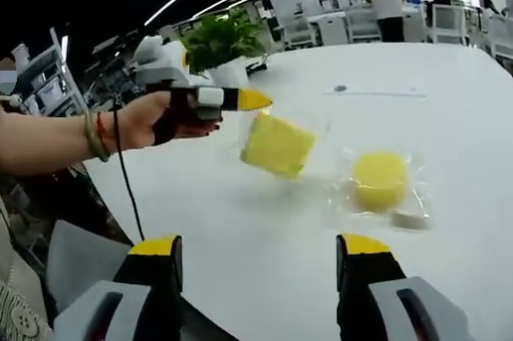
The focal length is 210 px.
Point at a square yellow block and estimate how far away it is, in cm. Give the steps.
Pixel: (278, 148)
Opposite edges: (249, 135), (306, 158)
Size in pixels = sqrt((306 - 249)^2 + (158 - 135)^2) = 61 px
Physical size: about 8.3 cm
Distance = focal length * physical size / size in pixels = 210 * 8.3 / 61 = 28.6 cm
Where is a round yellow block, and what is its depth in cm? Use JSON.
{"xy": [380, 174], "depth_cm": 24.1}
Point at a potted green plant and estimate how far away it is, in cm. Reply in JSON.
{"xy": [218, 44], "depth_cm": 64.6}
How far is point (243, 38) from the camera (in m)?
0.732
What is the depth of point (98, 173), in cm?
71.0
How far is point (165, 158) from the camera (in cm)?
57.4
